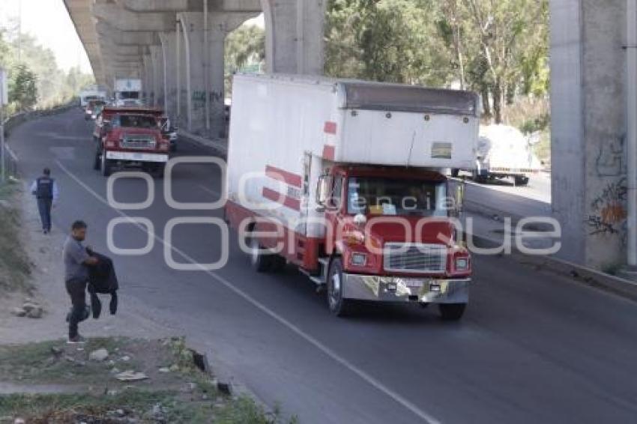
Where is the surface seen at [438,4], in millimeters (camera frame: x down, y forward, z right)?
(-12289, 66625, 7063)

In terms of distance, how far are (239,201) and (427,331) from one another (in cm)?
734

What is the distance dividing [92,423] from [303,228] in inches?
349

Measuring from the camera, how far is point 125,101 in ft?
235

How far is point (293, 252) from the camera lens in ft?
61.0

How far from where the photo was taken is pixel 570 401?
39.8 feet

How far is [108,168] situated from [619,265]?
22.8 m

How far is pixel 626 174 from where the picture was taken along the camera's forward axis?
21594mm

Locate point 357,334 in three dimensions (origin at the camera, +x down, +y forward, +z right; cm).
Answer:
(171, 1570, 54)

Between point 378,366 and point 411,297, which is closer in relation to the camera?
point 378,366

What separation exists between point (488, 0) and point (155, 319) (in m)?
46.6

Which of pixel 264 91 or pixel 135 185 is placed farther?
pixel 135 185

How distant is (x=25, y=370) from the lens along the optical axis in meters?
11.7

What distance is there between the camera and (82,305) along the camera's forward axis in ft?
43.7

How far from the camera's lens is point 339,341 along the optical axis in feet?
49.7

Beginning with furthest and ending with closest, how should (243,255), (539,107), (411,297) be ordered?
(539,107) → (243,255) → (411,297)

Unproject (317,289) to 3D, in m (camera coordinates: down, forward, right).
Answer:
(1.26, 18.36, -0.02)

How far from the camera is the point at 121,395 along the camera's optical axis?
34.4ft

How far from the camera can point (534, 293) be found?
20016 mm

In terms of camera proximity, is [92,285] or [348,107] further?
[348,107]

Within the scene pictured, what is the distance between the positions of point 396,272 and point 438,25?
5323 centimetres

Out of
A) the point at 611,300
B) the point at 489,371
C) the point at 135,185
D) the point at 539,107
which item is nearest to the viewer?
the point at 489,371

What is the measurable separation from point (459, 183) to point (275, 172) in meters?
4.23
